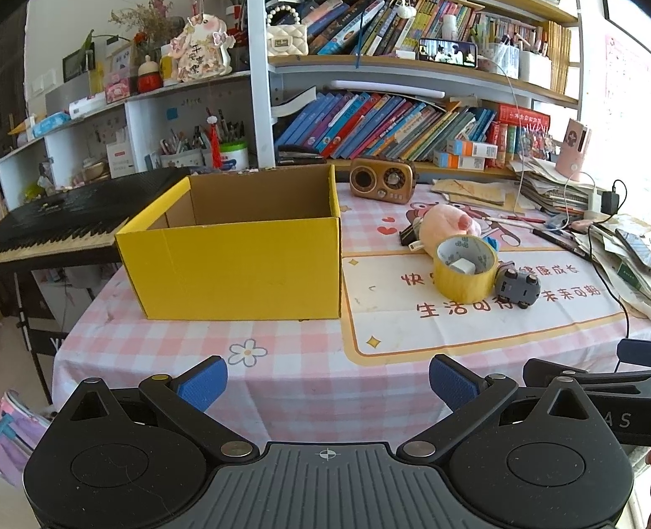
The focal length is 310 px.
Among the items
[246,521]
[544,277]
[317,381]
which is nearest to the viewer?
[246,521]

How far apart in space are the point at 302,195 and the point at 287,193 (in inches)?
0.89

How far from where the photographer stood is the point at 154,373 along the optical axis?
0.27 metres

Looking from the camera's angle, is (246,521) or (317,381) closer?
(246,521)

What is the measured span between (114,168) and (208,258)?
831mm

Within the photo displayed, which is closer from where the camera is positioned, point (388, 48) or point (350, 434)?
point (350, 434)

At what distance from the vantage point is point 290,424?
0.30 m

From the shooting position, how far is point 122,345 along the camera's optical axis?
295 millimetres

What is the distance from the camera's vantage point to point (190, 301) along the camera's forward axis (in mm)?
317

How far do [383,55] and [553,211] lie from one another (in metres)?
0.57

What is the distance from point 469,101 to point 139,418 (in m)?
1.01

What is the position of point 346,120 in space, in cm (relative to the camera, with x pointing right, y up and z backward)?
(5.4, 38.3, -76.8)

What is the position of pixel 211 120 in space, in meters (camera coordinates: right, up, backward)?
(-0.286, 0.364, -0.689)

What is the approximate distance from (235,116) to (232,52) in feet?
0.90

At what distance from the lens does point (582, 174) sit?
1.934 feet

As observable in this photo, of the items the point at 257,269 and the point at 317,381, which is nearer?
the point at 317,381

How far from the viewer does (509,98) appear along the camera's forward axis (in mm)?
838

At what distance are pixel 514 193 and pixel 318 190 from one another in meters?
0.56

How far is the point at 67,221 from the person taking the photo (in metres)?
0.61

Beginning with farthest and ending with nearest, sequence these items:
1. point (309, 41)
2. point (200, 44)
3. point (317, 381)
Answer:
point (309, 41)
point (200, 44)
point (317, 381)

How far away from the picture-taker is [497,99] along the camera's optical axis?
0.82 m

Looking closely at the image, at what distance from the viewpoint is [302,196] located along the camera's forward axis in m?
0.47

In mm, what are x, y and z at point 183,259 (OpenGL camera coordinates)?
(-142, 6, -289)
